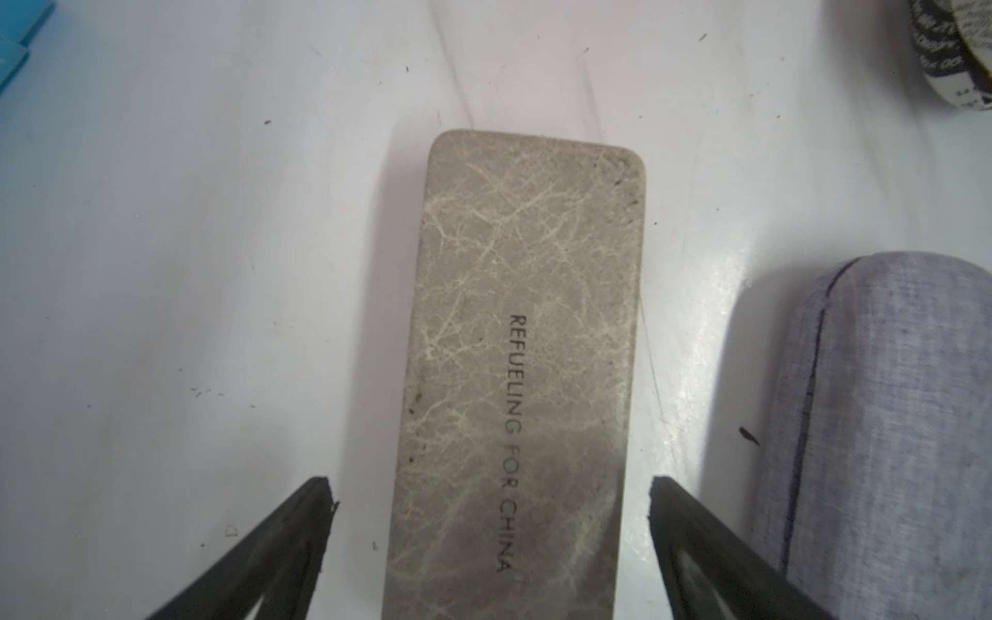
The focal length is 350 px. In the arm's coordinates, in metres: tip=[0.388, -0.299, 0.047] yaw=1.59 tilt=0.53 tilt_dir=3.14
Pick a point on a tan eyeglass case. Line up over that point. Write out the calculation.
Tan eyeglass case: pixel (520, 348)
Going straight down, the gripper lands at: (491, 496)
Error right in the picture ≈ 0.009 m
Error up in the picture ≈ 0.039 m
Picture right, in the arm's axes = (cos(yaw), sin(yaw)) = (cos(1.59), sin(1.59)) = (-0.019, 1.000)
Picture up, in the arm's axes = (-sin(yaw), cos(yaw)) = (-1.000, -0.019)
Move = error right × picture right + error up × picture up = 0.009 × (-0.019, 1.000) + 0.039 × (-1.000, -0.019) = (-0.039, 0.008) m
Goal = tip + move = (0.388, -0.299) + (-0.039, 0.008) = (0.349, -0.291) m
Distance to move = √((-0.039)² + 0.008²) = 0.040 m
Lined up before moving (within 0.02 m)? 0.040 ≥ 0.02, so no
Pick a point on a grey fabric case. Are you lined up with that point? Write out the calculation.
Grey fabric case: pixel (885, 429)
Going straight down, the gripper lands at: (491, 496)
Error right in the picture ≈ 0.113 m
Error up in the picture ≈ 0.016 m
Picture right, in the arm's axes = (cos(yaw), sin(yaw)) = (cos(1.59), sin(1.59)) = (-0.019, 1.000)
Picture up, in the arm's axes = (-sin(yaw), cos(yaw)) = (-1.000, -0.019)
Move = error right × picture right + error up × picture up = 0.113 × (-0.019, 1.000) + 0.016 × (-1.000, -0.019) = (-0.018, 0.113) m
Goal = tip + move = (0.388, -0.299) + (-0.018, 0.113) = (0.370, -0.186) m
Distance to move = √((-0.018)² + 0.113²) = 0.114 m
Lined up (within 0.02 m)? 0.114 ≥ 0.02, so no
